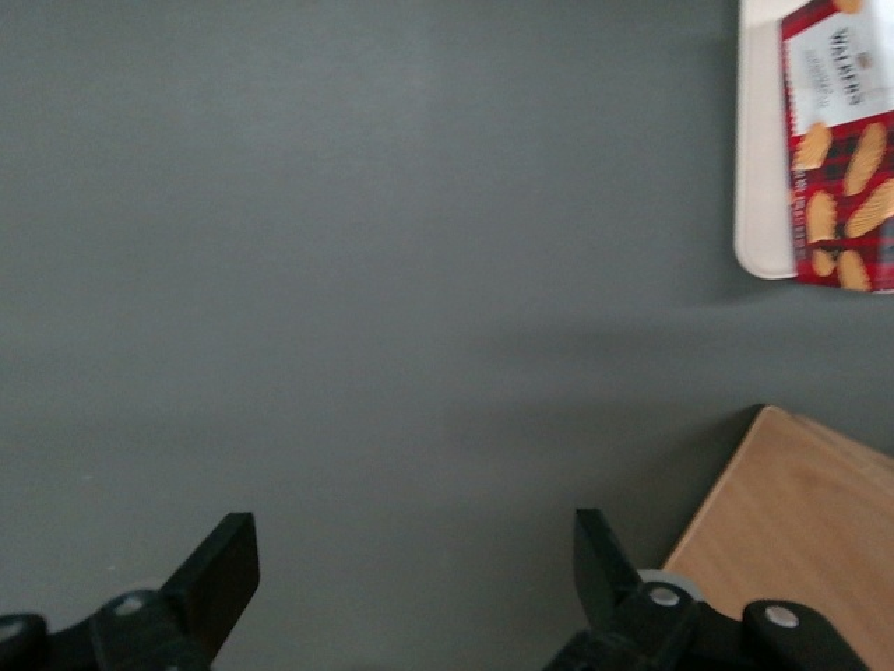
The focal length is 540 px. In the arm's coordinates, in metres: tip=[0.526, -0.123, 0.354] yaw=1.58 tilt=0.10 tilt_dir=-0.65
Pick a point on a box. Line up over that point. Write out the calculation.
Box: pixel (838, 139)
Going straight down, the gripper lands at: (457, 308)
Gap right in the picture ≈ 0.285 m
Gap up in the picture ≈ 0.138 m
Picture right, in the arm's axes = (cos(yaw), sin(yaw)) = (cos(1.58), sin(1.58)) = (-0.009, 1.000)
Picture up, in the arm's axes = (-sin(yaw), cos(yaw)) = (-1.000, -0.009)
Move = gap right · picture right + gap up · picture up = 0.285 · (-0.009, 1.000) + 0.138 · (-1.000, -0.009) = (-0.141, 0.284) m
Target = tip + move = (0.526, -0.123) + (-0.141, 0.284) = (0.385, 0.161) m
Length of the move = √((-0.141)² + 0.284²) = 0.317 m
Lined up to begin with (within 0.02 m)? 0.317 ≥ 0.02, so no
